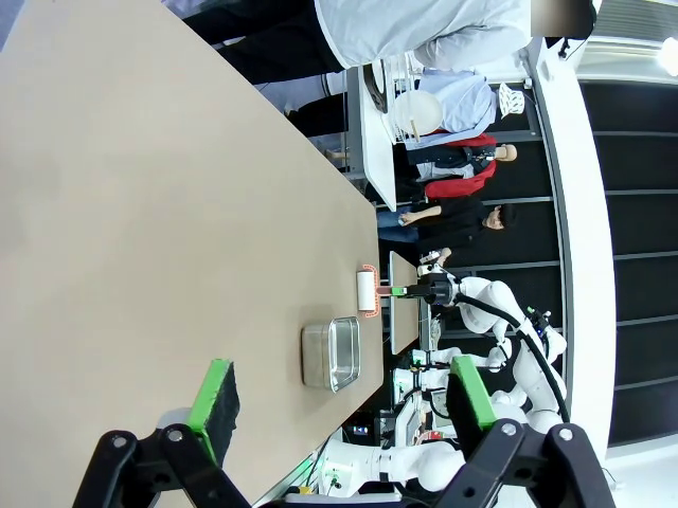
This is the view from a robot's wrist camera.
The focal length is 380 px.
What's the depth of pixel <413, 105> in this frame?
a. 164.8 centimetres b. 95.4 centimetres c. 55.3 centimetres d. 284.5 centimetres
a
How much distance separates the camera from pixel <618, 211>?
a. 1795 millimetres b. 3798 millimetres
b
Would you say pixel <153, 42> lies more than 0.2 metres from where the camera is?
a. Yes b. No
a
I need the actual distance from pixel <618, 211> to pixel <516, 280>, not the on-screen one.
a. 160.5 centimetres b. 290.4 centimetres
a
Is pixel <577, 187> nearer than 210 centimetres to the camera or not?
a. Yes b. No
b
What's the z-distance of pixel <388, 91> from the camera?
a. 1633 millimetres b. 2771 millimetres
a
